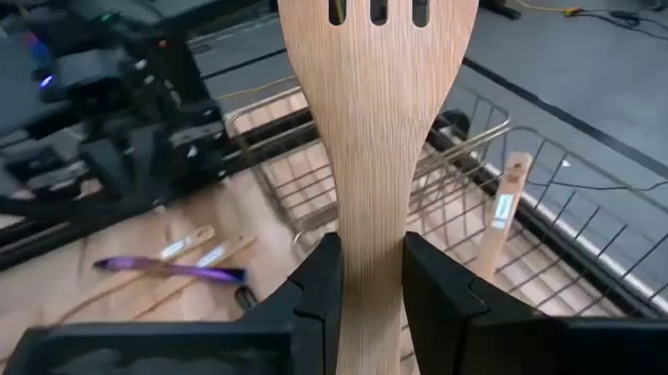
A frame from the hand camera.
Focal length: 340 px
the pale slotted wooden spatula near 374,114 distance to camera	10 centimeters
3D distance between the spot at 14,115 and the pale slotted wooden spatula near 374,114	87 centimeters
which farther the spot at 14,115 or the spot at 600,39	The spot at 600,39
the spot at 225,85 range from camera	248 centimeters
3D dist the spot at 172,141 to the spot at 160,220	22 centimeters
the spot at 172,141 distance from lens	34 centimeters
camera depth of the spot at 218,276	42 centimeters
